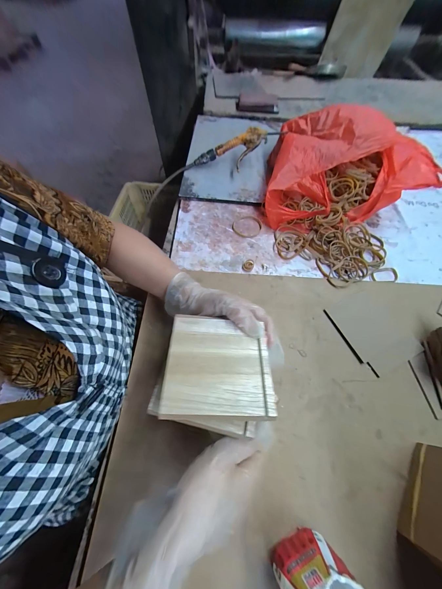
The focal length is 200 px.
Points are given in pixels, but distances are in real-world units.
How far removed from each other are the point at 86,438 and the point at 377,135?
738 millimetres

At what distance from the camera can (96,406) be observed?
194 millimetres

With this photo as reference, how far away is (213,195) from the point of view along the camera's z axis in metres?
0.501

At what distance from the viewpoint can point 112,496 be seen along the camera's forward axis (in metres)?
0.241

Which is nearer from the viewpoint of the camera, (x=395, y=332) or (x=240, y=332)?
(x=240, y=332)

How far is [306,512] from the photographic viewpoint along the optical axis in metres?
0.246

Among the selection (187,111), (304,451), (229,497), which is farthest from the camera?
(187,111)

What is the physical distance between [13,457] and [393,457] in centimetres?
41.8

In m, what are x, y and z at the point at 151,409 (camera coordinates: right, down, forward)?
(-0.070, 0.116, 0.205)

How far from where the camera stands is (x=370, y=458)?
0.918 feet

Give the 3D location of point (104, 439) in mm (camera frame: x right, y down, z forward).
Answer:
(-139, 173, 243)

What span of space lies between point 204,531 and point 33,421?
150 millimetres

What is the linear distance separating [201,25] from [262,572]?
1.358 metres

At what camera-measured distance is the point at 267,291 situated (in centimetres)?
39.5

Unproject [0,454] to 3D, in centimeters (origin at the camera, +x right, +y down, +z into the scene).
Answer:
(-13.4, 9.8, 12.4)

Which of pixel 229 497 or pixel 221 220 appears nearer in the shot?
pixel 229 497

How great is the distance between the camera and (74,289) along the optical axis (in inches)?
7.52

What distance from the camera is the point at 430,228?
1.639 feet

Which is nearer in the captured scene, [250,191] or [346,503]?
[346,503]

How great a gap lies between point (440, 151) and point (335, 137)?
1.427 ft

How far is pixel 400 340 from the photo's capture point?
0.360 metres

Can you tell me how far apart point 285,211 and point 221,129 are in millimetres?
439

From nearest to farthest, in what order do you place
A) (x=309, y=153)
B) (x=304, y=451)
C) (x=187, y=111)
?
1. (x=304, y=451)
2. (x=309, y=153)
3. (x=187, y=111)
